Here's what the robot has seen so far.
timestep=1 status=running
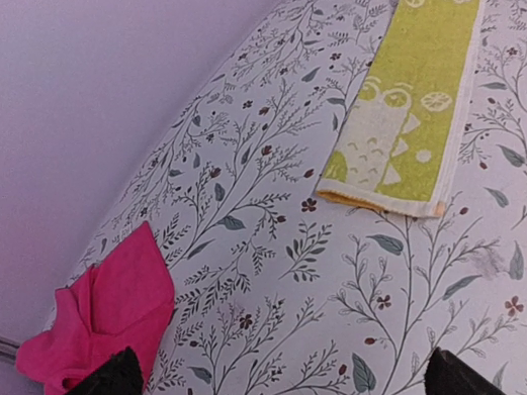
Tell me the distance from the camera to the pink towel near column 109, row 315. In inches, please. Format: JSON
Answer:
{"estimate_in": 15.3}
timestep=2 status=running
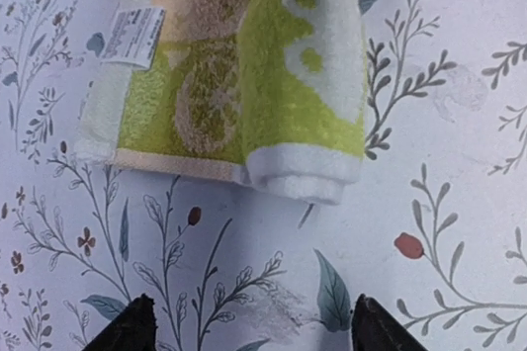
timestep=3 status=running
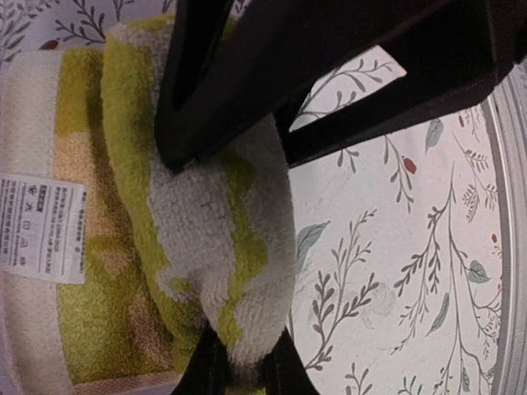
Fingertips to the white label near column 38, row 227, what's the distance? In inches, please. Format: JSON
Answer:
{"estimate_in": 3.1}
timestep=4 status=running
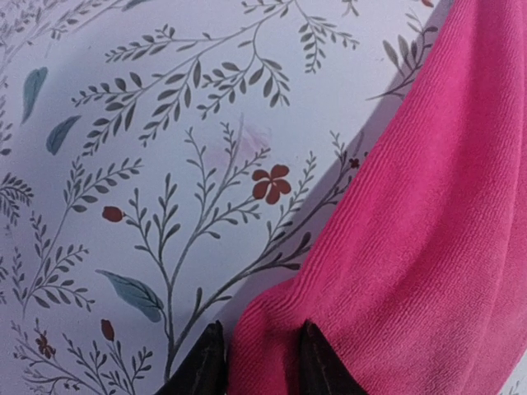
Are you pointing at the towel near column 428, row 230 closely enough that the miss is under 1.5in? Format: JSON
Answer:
{"estimate": false}
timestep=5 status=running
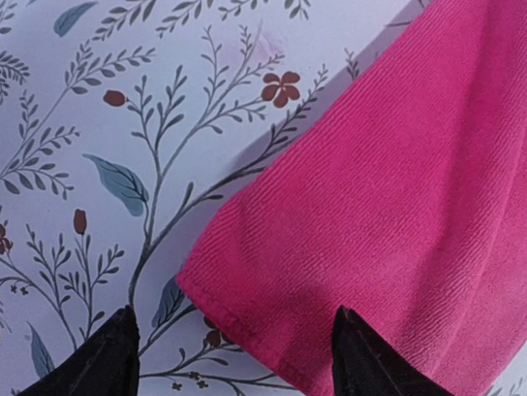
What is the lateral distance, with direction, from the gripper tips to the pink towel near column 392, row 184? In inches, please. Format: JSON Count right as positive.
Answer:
{"right_in": 2.0}
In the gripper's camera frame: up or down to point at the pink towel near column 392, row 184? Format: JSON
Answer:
{"estimate": "up"}
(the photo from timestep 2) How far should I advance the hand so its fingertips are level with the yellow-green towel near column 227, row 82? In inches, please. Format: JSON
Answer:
{"estimate_in": 2.6}
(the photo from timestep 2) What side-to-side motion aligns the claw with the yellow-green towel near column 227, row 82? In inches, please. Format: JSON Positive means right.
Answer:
{"right_in": -0.4}
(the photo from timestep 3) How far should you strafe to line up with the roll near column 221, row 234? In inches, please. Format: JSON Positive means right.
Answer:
{"right_in": -0.2}
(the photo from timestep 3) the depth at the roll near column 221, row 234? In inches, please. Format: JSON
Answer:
{"estimate_in": 2.9}
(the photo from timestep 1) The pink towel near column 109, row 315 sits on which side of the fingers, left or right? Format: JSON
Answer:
{"estimate": "left"}
